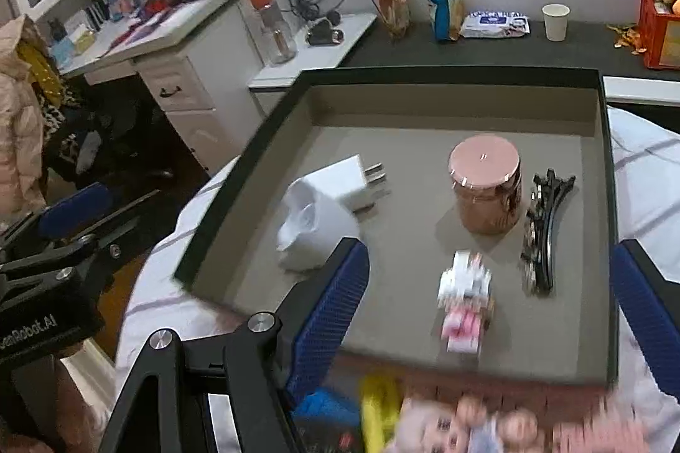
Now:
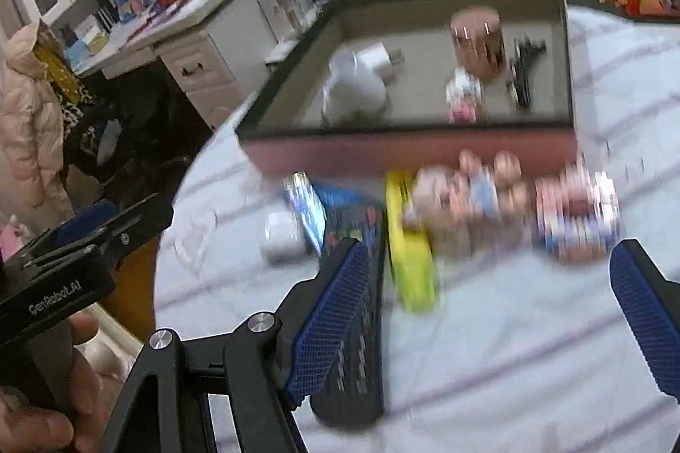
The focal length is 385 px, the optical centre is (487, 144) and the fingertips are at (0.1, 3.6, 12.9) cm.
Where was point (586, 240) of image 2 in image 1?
out of view
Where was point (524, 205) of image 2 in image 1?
out of view
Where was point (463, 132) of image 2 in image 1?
[464, 375]
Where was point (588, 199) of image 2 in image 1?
out of view
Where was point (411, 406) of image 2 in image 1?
out of view
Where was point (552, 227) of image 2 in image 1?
out of view
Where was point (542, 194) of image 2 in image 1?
[561, 446]
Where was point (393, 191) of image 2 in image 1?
[372, 412]
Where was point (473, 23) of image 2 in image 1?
[479, 166]
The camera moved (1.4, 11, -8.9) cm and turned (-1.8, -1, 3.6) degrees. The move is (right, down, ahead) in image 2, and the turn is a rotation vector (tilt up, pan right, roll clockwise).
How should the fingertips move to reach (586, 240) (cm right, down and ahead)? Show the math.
Same point in image 1: out of view, so can't triangulate
Estimated depth ~ 21.2 cm
Right of the camera ~ 5.7 cm
Down from the camera ~ 5.5 cm
Offset = (right, down, depth) - fingertips = (5.7, 5.5, 21.2) - (0.1, 3.6, 12.9) = (5.6, 1.9, 8.3) cm
If I closed now, would that point be between the fingertips? no
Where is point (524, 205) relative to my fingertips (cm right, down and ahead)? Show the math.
Same point in image 1: out of view, so can't triangulate
Estimated depth ~ 22.6 cm
Right of the camera = (x - centre x) * depth / focal length = (524 - 487) * 22.6 / 385 = 2.2 cm
Down from the camera = (y - centre y) * depth / focal length = (205 - 144) * 22.6 / 385 = 3.6 cm
Offset = (right, down, depth) - fingertips = (2.2, 3.6, 22.6) - (0.1, 3.6, 12.9) = (2.1, 0.0, 9.7) cm
If I closed now, would that point be between the fingertips? no
